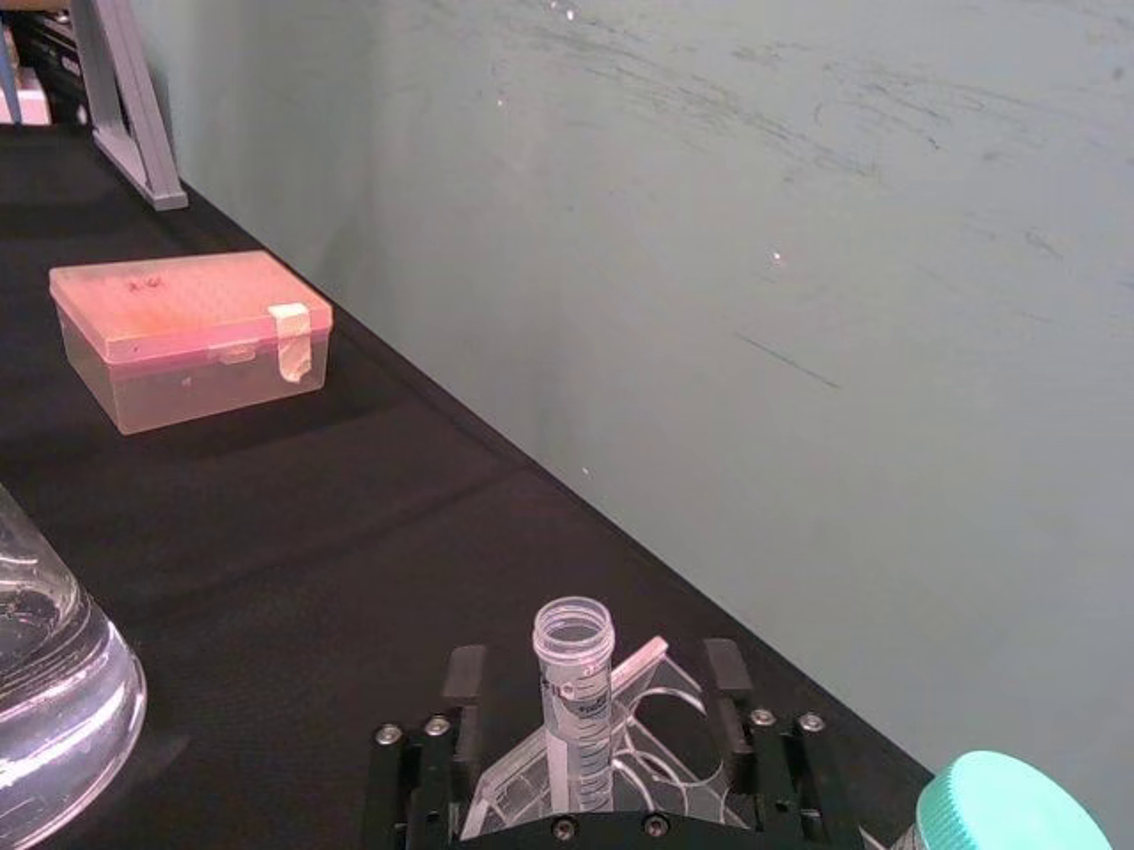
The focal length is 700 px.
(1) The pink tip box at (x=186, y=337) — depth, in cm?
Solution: About 33.9 cm from the camera.
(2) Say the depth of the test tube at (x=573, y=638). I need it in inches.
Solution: Approximately 6.4 in.
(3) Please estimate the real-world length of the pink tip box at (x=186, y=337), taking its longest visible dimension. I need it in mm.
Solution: About 136 mm, I think.
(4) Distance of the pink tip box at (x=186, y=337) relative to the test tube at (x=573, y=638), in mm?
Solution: Approximately 273 mm.
